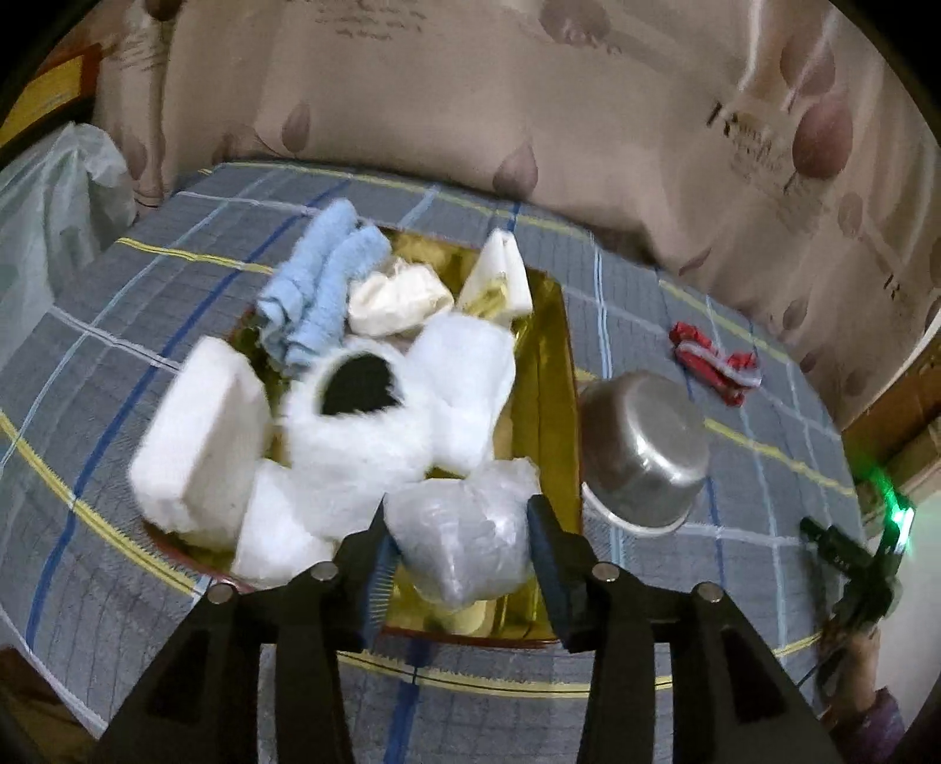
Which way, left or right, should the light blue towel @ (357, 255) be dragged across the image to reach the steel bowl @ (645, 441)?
right

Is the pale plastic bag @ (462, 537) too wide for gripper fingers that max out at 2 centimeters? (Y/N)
Y

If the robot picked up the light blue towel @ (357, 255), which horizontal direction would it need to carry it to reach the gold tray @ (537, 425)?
right

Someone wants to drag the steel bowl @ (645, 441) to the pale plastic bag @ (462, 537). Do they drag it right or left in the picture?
left

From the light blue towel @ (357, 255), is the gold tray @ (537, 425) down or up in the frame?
down

